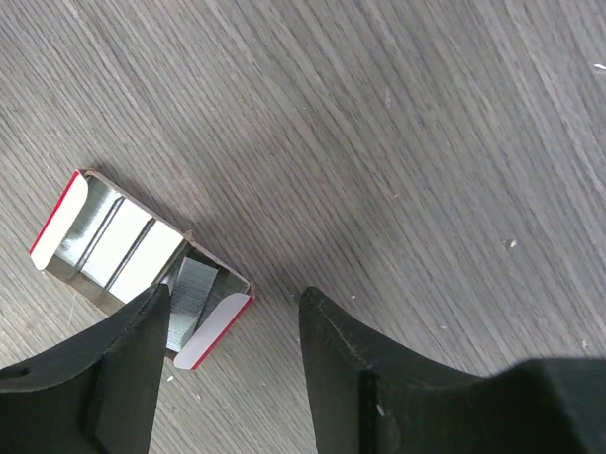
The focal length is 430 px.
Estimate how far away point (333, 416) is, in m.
0.09
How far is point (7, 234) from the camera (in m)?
0.16
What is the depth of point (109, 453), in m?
0.08
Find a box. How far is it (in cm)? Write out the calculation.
Position in the image: (107, 246)
Edges: (53, 208), (227, 330)
Span in pixels = √((227 - 53)² + (330 - 208)²) = 213 px
True span ≈ 7.4 cm
Distance = focal length · true span / span in pixels = 430 · 7.4 / 213 = 14.9 cm
